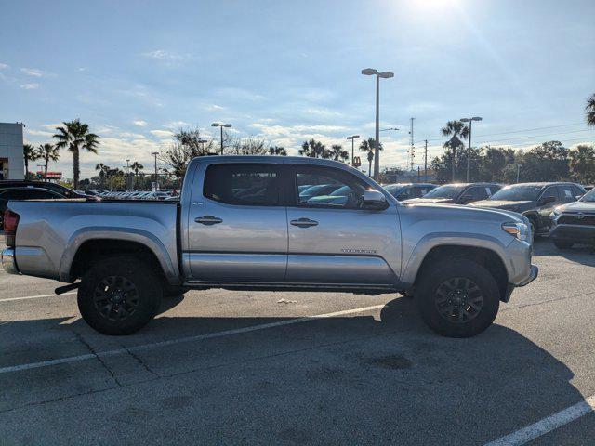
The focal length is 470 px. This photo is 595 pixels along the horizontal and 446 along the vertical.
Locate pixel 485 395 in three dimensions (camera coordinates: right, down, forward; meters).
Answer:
(1.47, 1.35, 3.65)

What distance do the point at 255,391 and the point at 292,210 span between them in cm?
197

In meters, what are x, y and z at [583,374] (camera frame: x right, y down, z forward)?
(2.47, 1.31, 4.03)

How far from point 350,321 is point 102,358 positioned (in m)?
2.77

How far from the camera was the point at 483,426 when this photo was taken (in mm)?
3168

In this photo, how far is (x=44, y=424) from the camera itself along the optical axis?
3172mm

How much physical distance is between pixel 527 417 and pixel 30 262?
4.87 metres

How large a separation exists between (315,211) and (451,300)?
173cm

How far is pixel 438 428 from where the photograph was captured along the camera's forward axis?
3.13 metres

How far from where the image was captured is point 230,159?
5.22m

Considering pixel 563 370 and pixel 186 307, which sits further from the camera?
pixel 186 307

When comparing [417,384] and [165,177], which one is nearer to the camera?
[417,384]

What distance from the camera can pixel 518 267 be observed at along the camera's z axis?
501 centimetres

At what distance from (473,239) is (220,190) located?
2.76 meters

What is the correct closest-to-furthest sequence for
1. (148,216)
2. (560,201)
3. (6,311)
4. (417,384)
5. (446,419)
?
(446,419)
(417,384)
(148,216)
(6,311)
(560,201)

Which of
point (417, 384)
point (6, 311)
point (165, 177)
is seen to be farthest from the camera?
point (165, 177)

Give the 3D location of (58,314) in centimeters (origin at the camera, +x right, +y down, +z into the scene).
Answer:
(-300, 115, 584)

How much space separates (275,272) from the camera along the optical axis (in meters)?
4.94

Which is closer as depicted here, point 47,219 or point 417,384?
point 417,384

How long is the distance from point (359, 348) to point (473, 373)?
110cm

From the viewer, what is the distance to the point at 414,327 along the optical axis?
213 inches

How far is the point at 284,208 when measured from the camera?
16.4ft

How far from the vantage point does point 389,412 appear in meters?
3.35
